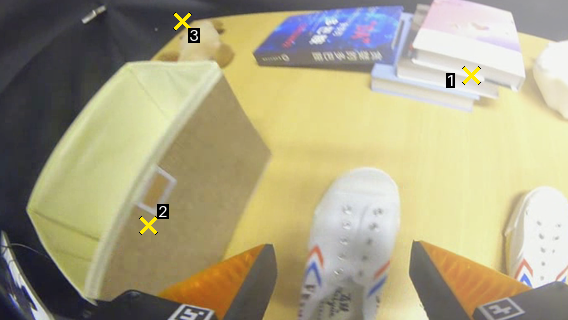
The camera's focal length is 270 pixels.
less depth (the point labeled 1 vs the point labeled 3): the point labeled 1
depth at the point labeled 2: 0.209 m
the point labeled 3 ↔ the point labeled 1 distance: 0.996 m
